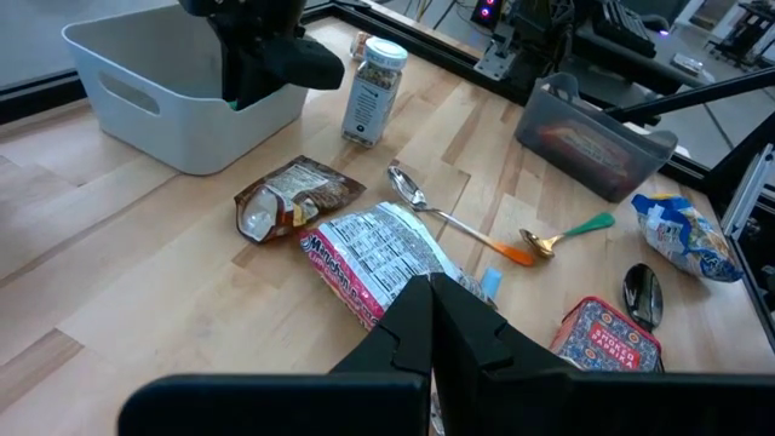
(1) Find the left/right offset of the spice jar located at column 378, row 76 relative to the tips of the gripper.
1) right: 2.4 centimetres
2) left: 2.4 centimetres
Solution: 2)
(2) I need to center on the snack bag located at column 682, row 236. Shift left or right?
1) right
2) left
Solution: 1)
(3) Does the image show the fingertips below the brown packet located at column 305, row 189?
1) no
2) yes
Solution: 2)
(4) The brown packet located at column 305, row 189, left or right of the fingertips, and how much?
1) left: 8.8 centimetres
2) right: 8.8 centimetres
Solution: 1)
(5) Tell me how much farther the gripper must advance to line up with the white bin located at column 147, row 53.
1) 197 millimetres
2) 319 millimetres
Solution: 2)
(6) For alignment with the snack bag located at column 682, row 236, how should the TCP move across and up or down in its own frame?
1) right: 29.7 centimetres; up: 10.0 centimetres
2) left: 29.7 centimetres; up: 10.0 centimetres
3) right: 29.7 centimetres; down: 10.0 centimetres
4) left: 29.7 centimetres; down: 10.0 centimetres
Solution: 3)
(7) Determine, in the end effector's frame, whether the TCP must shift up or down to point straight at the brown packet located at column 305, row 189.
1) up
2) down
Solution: 2)
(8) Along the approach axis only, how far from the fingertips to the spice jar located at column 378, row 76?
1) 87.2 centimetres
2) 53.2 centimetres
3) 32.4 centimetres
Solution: 3)
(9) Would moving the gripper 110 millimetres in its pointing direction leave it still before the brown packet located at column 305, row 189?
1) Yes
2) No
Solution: 1)
